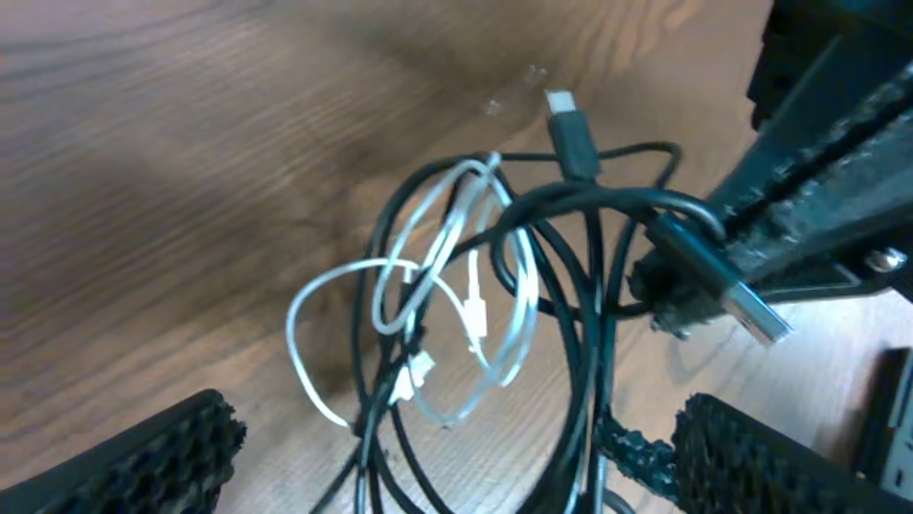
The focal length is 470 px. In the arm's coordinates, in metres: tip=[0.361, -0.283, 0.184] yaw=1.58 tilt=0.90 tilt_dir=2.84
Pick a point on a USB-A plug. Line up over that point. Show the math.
USB-A plug: pixel (742, 303)
Spot straight below the gripper: (337, 436)
Gap right in the picture ≈ 0.054 m
Gap up in the picture ≈ 0.024 m
Picture right, in the arm's axes = (cos(yaw), sin(yaw)) = (cos(1.58), sin(1.58)) = (-0.009, 1.000)
Picture up, in the arm's axes = (-sin(yaw), cos(yaw)) = (-1.000, -0.009)
Move = gap right · picture right + gap up · picture up = 0.054 · (-0.009, 1.000) + 0.024 · (-1.000, -0.009) = (-0.024, 0.054) m
New position = tip + move = (0.361, -0.283) + (-0.024, 0.054) = (0.337, -0.229) m
Distance to move = √((-0.024)² + 0.054²) = 0.059 m
Lined up before moving (within 0.02 m)? 0.059 ≥ 0.02, so no
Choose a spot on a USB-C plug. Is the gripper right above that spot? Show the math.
USB-C plug: pixel (572, 132)
Spot straight below the gripper: (337, 436)
Gap right in the picture ≈ 0.035 m
Gap up in the picture ≈ 0.080 m
Picture right, in the arm's axes = (cos(yaw), sin(yaw)) = (cos(1.58), sin(1.58)) = (-0.009, 1.000)
Picture up, in the arm's axes = (-sin(yaw), cos(yaw)) = (-1.000, -0.009)
Move = gap right · picture right + gap up · picture up = 0.035 · (-0.009, 1.000) + 0.080 · (-1.000, -0.009) = (-0.080, 0.034) m
New position = tip + move = (0.361, -0.283) + (-0.080, 0.034) = (0.281, -0.249) m
Distance to move = √((-0.080)² + 0.034²) = 0.087 m
Lined up (within 0.02 m)? 0.087 ≥ 0.02, so no
